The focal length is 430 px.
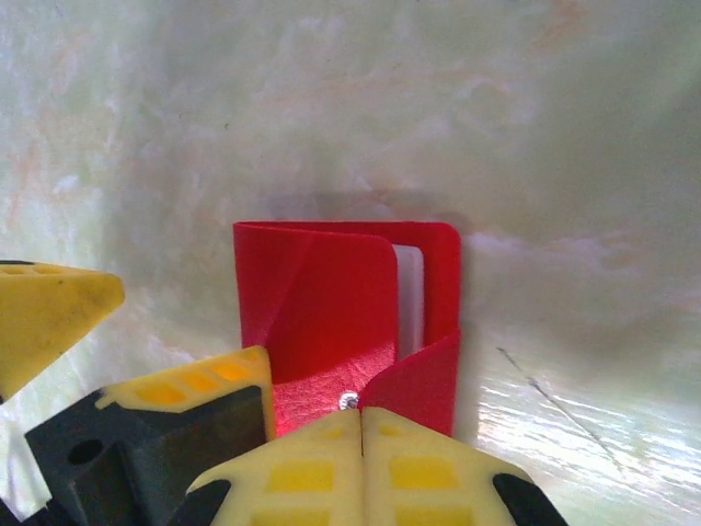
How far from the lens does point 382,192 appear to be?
134mm

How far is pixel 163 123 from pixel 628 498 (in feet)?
0.690

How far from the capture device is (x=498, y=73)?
4.38 inches

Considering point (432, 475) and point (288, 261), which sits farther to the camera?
point (288, 261)

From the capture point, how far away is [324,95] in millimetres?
140

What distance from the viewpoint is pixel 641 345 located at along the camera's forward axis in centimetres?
10.3

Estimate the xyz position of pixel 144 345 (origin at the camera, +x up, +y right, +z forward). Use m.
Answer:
(-0.042, -0.107, 0.217)

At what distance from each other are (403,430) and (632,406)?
2.60 inches

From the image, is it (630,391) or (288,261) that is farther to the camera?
(288,261)

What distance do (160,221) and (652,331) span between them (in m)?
0.190

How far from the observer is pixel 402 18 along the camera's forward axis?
0.403ft

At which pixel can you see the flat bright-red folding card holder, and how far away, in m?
(319, 307), 0.133 m

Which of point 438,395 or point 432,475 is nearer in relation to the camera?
point 432,475

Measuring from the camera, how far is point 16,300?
168mm

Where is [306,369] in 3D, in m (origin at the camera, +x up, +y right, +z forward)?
(-0.035, -0.016, 0.140)

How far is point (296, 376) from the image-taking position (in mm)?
143

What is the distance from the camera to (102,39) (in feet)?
0.658

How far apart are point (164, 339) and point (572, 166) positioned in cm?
18.8
